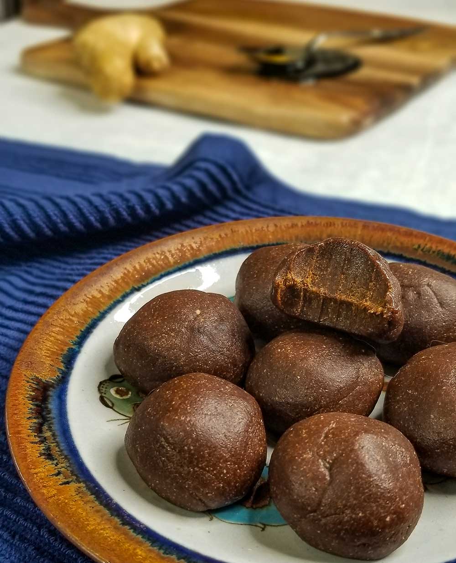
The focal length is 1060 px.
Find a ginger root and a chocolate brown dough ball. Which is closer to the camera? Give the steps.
Ginger root: pixel (119, 53), depth: about 58.4 cm
Chocolate brown dough ball: pixel (198, 442), depth: about 29.5 cm
Comparison: 29.5 < 58.4
Closer to the camera: chocolate brown dough ball
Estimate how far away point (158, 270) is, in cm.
36.4
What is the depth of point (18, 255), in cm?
40.3
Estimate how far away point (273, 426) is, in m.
0.32
